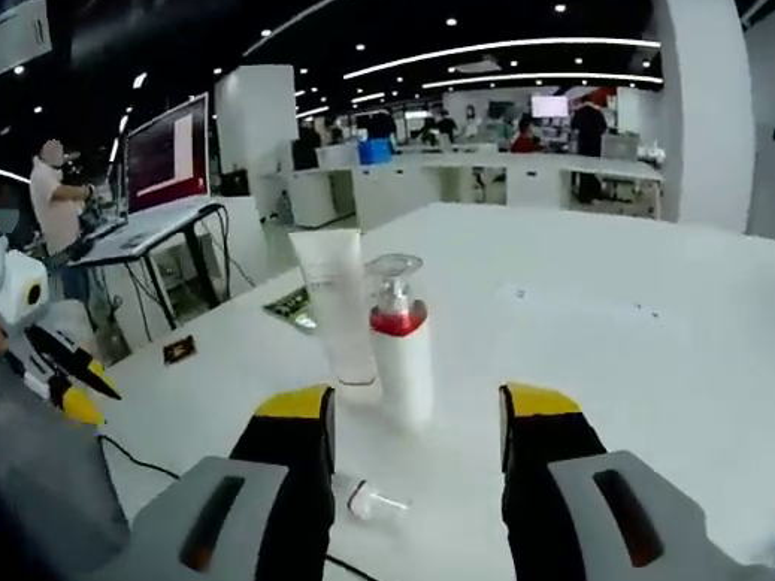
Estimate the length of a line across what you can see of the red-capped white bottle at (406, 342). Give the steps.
True size ≈ 4.3 cm
Endpoints: (374, 345), (429, 340)
Size in the image = √((429 − 374)² + (345 − 340)²) = 55 px
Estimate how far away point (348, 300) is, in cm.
24.5
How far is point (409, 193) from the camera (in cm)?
288.6
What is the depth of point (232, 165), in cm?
415.7
